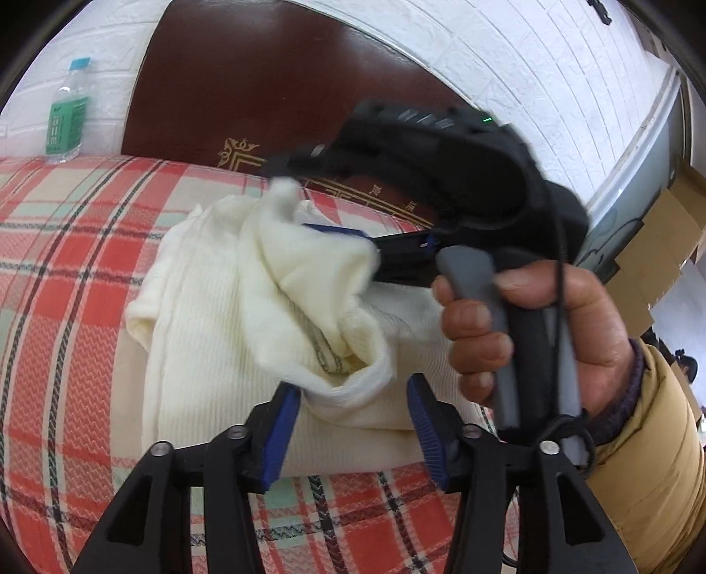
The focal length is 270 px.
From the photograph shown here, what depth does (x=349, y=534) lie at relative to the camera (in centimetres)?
11.9

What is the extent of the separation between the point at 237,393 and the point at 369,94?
38.9 cm

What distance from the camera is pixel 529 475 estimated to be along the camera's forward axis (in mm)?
59

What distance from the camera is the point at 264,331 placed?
134mm

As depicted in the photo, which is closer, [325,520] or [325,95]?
[325,520]

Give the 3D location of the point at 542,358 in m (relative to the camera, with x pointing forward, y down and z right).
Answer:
(0.098, 0.024, 0.084)

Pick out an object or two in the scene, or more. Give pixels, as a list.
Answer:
- plaid bed [58,282]

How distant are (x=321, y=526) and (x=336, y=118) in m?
0.440

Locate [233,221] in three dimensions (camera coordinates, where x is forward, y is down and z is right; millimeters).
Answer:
(192, -64, -94)

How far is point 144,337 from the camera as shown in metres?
0.130

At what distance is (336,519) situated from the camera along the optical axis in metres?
0.123

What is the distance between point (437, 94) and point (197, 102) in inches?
13.61

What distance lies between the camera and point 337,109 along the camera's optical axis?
308mm

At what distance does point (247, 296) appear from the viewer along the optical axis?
0.475 ft

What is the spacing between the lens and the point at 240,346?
0.136 meters

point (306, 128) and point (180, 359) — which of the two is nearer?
point (180, 359)

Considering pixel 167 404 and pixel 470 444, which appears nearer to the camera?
pixel 470 444

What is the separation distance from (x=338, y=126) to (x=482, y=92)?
272 millimetres
